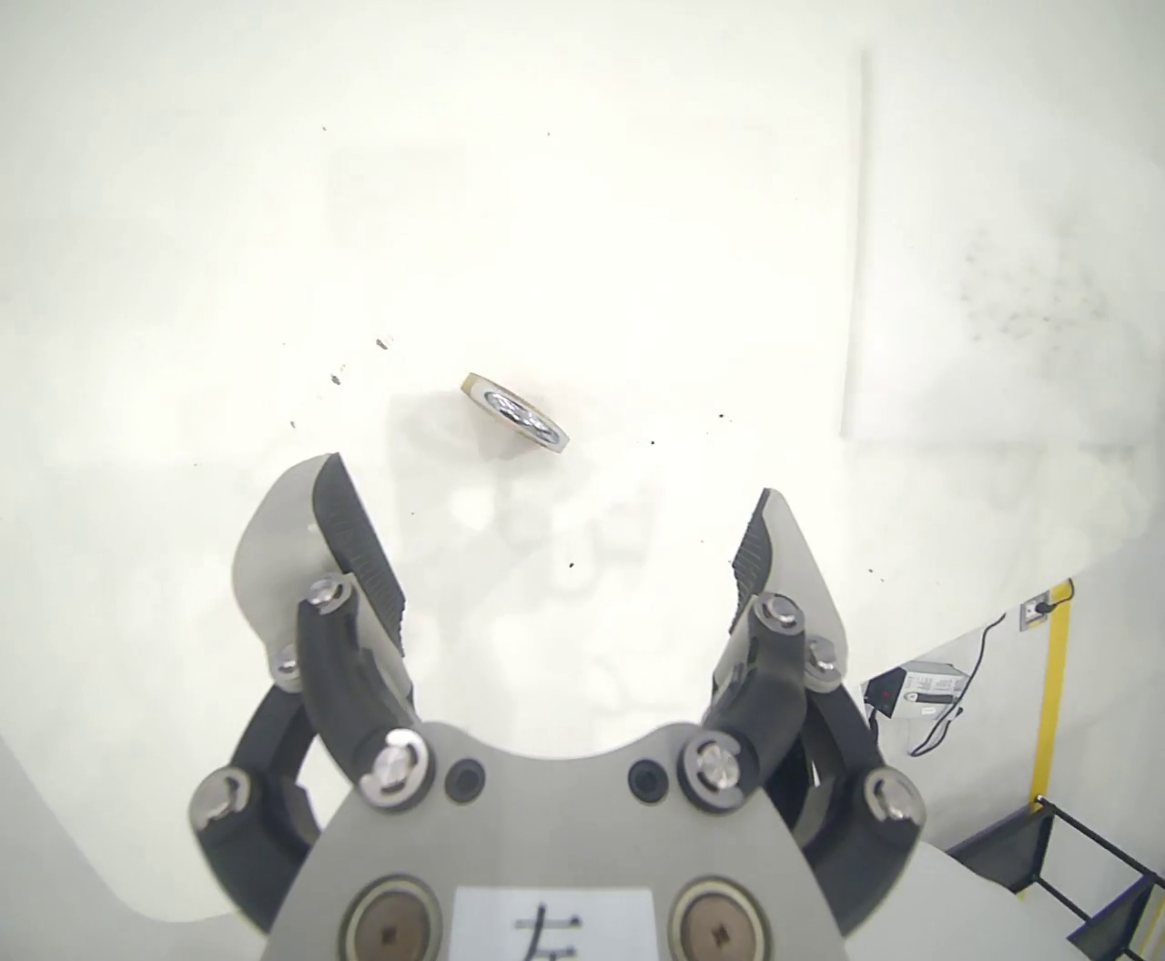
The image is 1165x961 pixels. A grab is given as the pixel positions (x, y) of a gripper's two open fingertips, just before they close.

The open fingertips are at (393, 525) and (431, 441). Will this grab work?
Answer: No

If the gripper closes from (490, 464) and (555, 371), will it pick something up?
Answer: Yes

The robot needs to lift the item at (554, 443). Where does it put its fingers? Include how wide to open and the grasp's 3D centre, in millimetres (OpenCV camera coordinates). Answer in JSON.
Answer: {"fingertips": [[488, 445], [533, 373]], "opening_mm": 31, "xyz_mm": [-21, -27, 161]}

